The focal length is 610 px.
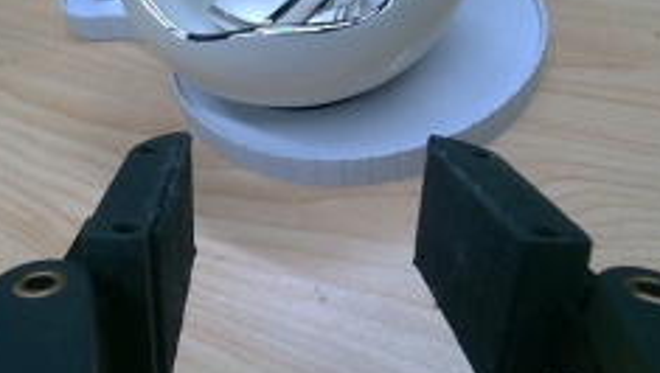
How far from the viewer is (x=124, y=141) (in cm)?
26.7

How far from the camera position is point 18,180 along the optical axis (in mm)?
258

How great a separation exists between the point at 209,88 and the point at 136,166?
133mm

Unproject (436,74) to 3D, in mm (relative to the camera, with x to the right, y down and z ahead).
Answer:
(42, -46, 253)

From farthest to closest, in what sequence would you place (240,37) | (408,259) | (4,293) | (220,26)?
(220,26) → (408,259) → (240,37) → (4,293)

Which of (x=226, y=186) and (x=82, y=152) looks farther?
(x=82, y=152)

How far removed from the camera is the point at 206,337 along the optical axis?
20.2 cm

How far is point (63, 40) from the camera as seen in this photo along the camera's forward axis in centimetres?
32.4

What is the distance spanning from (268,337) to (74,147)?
0.449ft

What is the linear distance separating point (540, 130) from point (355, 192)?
7.6 cm

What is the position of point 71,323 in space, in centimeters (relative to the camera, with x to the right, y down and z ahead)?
(-2.7, 1.5, 6.2)

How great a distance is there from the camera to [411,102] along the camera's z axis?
0.800 ft

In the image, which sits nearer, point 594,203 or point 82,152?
point 594,203

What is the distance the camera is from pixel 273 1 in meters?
0.251

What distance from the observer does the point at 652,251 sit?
20.9cm

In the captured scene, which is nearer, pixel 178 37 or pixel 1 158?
pixel 178 37

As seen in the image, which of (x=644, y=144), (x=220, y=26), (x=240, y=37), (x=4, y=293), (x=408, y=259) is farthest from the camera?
(x=220, y=26)

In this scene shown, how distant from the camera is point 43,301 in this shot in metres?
0.065

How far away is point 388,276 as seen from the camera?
0.691 feet

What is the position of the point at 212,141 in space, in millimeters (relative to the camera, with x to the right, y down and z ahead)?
(-50, -19, 253)

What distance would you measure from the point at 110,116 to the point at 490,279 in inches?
9.25

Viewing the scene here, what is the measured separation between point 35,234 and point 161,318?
0.617ft

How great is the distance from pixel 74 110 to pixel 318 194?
0.136m
